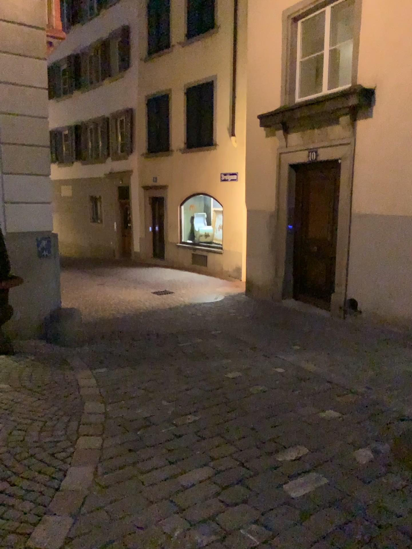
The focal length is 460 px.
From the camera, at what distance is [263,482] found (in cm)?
242

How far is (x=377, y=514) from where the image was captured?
7.05 feet

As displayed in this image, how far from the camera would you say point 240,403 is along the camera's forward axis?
355cm

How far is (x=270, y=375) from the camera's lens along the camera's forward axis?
165 inches

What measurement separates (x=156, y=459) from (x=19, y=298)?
280 cm

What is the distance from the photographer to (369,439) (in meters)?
2.93

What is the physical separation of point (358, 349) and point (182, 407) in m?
2.36

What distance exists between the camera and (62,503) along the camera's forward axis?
222 centimetres

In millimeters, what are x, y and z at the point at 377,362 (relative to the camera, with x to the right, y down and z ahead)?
(1715, 934, 4527)

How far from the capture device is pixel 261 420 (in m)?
3.22

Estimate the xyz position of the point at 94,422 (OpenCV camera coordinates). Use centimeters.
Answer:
(-77, 107, 317)

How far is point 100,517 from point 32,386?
6.21 feet

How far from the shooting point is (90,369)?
4371 millimetres

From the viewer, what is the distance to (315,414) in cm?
333

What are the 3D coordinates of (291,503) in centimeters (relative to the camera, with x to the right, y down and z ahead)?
(42, 115, 223)

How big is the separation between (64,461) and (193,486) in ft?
2.58
